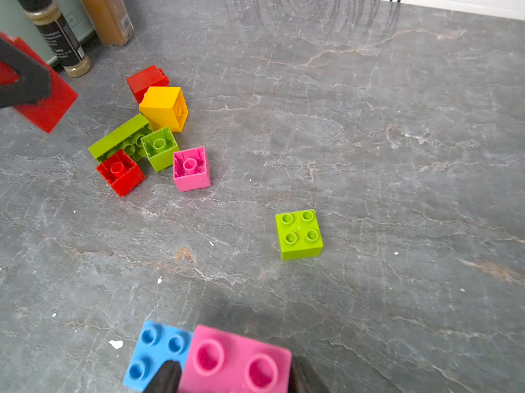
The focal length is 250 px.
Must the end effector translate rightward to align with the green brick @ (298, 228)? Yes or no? yes
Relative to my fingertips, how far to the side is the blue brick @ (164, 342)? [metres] 0.032 to the left
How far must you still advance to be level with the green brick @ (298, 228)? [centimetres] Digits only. 11.6
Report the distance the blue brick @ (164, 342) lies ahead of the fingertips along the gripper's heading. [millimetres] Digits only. 18
